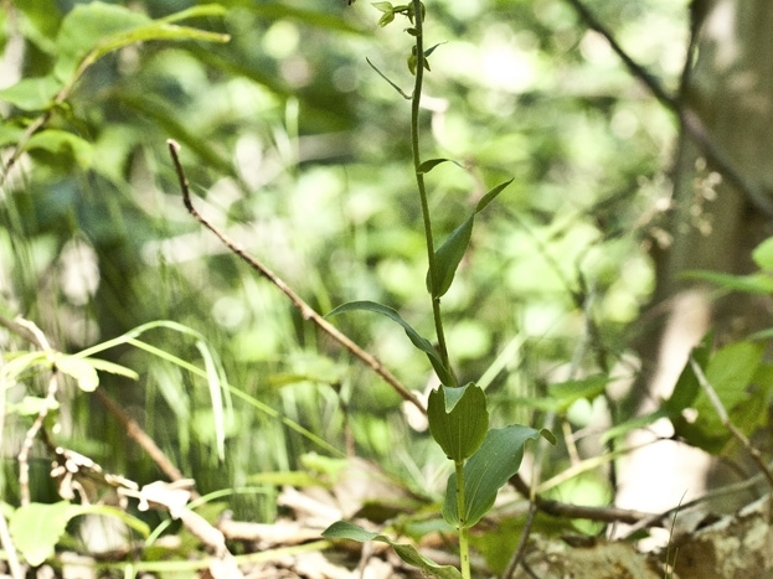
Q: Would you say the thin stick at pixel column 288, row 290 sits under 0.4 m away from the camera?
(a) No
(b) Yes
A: a
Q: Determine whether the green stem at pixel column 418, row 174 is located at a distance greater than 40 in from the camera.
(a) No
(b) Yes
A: a
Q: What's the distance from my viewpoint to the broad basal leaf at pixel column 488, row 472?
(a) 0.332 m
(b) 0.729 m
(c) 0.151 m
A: b
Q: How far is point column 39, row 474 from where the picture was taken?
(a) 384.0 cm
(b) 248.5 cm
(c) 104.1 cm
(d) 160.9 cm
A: c
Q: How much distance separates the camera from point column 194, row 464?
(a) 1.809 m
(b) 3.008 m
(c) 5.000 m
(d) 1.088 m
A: d
